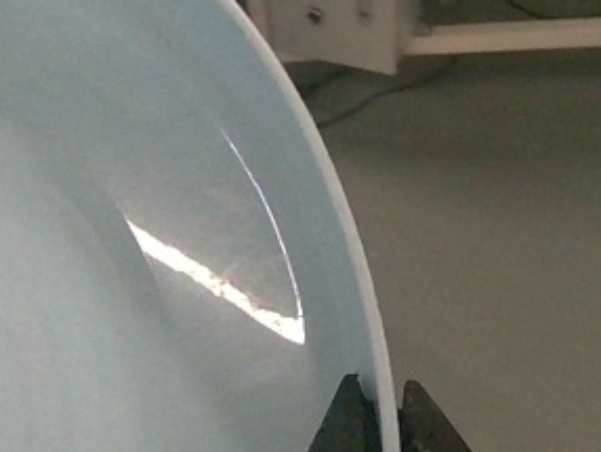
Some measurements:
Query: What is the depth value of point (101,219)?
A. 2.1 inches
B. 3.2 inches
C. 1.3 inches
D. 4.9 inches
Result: D.
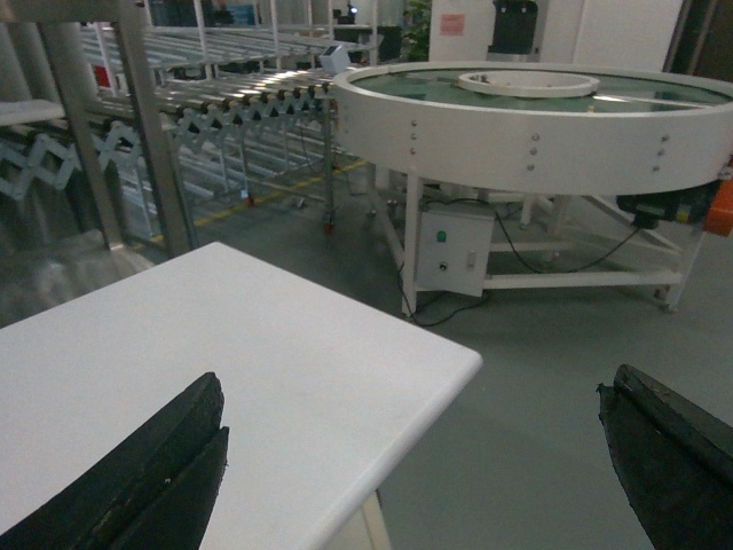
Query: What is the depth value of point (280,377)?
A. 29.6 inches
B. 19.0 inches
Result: B.
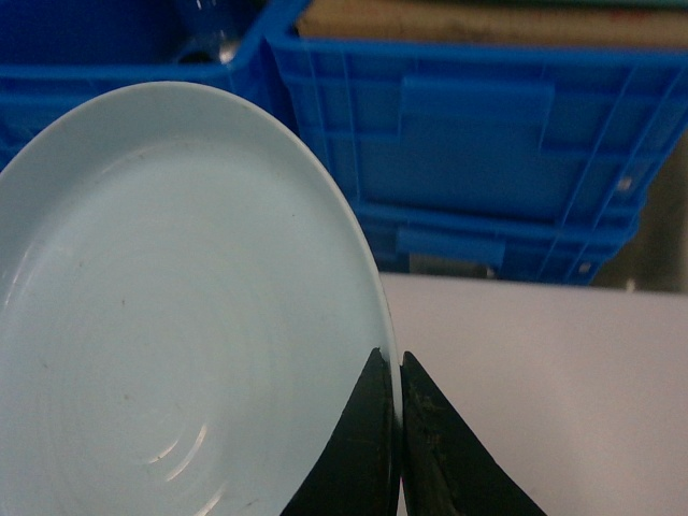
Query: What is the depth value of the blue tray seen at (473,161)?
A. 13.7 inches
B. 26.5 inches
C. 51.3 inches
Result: A.
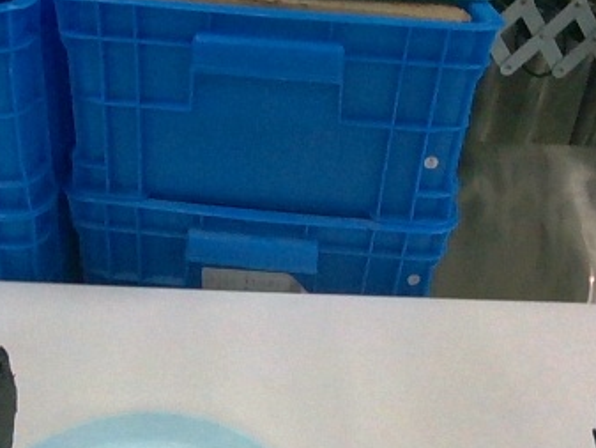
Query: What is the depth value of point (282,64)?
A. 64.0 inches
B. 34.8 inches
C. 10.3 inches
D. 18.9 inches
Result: D.
